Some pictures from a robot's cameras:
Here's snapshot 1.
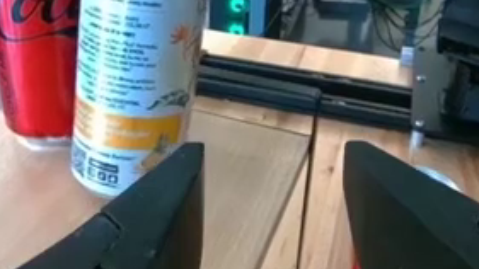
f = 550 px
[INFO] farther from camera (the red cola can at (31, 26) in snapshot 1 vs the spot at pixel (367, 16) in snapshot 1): the spot at pixel (367, 16) in snapshot 1
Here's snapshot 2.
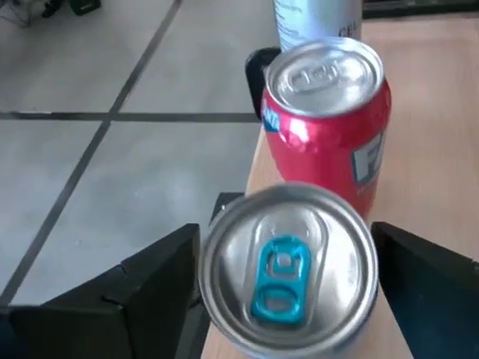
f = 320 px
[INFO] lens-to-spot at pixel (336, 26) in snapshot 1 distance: 101.2 inches
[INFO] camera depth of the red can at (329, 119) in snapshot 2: 5.5 inches
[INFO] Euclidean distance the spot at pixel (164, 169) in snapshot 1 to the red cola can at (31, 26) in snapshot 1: 8.8 inches
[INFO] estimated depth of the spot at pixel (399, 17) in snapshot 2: 23.2 inches
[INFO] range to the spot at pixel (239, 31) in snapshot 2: 88.7 inches
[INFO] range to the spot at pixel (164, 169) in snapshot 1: 3.6 inches
